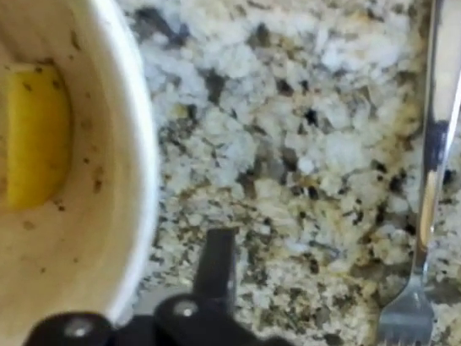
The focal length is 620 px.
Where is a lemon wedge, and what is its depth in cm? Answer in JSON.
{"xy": [36, 139], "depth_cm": 22.8}
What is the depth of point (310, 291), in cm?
27.4
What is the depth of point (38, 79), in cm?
22.3
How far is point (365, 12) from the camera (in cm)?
22.7
